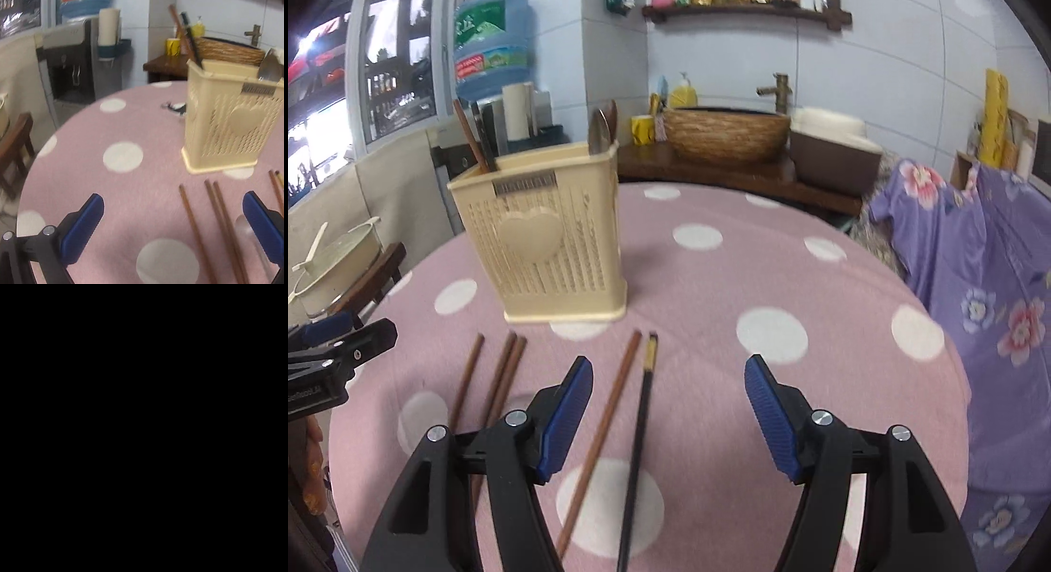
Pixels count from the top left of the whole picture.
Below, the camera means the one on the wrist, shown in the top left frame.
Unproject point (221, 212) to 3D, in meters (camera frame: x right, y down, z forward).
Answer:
(0.102, 0.094, 0.195)

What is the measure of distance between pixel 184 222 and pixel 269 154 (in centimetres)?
22.4

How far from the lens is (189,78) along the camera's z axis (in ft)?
0.693

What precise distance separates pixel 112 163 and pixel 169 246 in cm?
15.9

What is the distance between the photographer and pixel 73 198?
23.0cm

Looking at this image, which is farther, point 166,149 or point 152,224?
point 166,149

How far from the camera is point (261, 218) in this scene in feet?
0.224

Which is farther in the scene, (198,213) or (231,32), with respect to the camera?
(231,32)

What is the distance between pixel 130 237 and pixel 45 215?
5.11 inches

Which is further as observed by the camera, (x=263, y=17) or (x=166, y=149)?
(x=263, y=17)

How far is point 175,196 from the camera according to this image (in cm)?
22.6

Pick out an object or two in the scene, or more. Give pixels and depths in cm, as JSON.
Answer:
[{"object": "metal spoon", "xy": [270, 66], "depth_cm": 18.4}]

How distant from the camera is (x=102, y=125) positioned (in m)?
0.370

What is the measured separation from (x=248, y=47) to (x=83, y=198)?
106.7cm

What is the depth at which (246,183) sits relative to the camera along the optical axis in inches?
8.93

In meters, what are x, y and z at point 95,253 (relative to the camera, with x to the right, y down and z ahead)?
(-0.061, 0.128, 0.167)

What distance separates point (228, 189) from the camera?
224 mm

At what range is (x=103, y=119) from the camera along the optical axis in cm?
39.0
